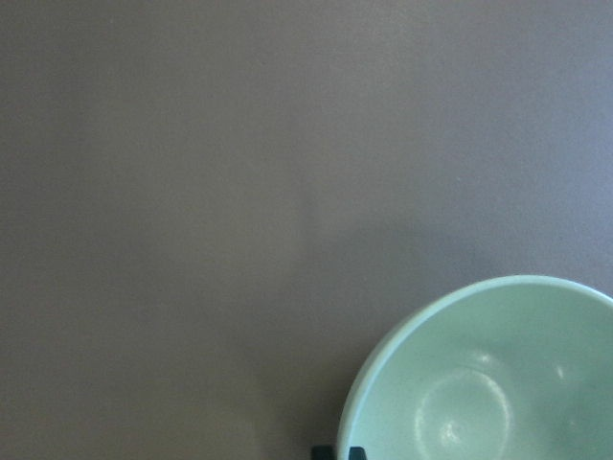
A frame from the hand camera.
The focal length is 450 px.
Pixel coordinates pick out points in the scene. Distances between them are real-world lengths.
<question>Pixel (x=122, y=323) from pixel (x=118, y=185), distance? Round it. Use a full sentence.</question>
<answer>distance from pixel (x=122, y=323) to pixel (x=118, y=185) is roughly 0.06 m</answer>
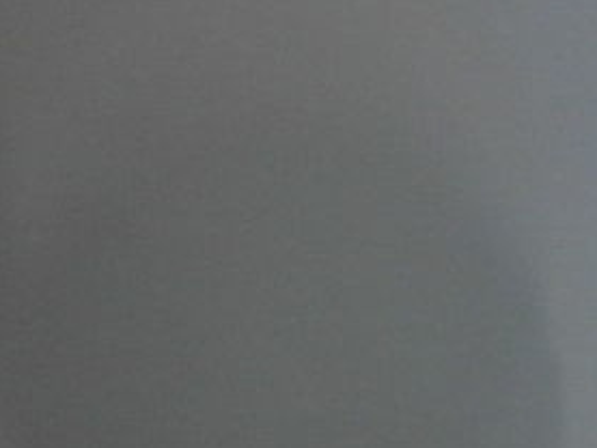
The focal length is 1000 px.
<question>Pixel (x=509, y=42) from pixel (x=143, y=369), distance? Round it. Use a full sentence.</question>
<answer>distance from pixel (x=509, y=42) to pixel (x=143, y=369) is roughly 0.13 m</answer>
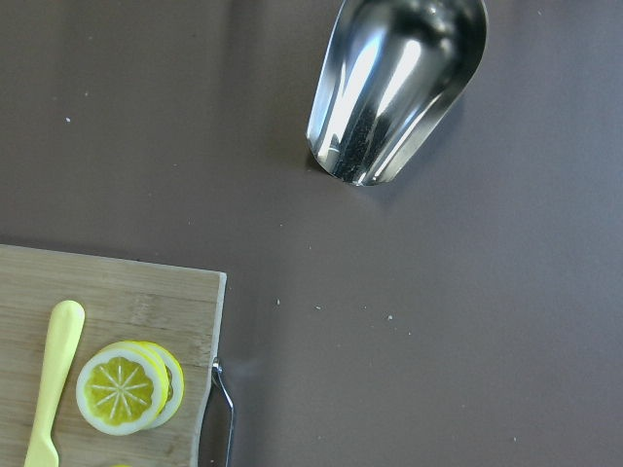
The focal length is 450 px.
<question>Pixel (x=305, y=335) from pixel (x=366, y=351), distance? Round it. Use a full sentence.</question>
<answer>distance from pixel (x=305, y=335) to pixel (x=366, y=351) is roughly 0.05 m</answer>
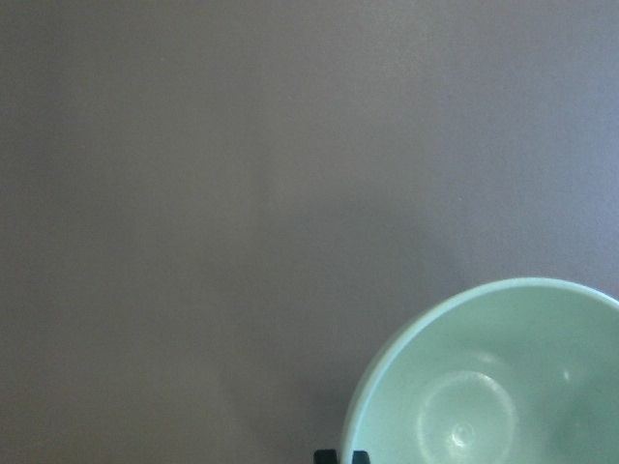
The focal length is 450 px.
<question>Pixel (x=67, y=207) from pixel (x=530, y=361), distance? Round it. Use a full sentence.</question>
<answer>distance from pixel (x=67, y=207) to pixel (x=530, y=361) is roughly 0.22 m</answer>
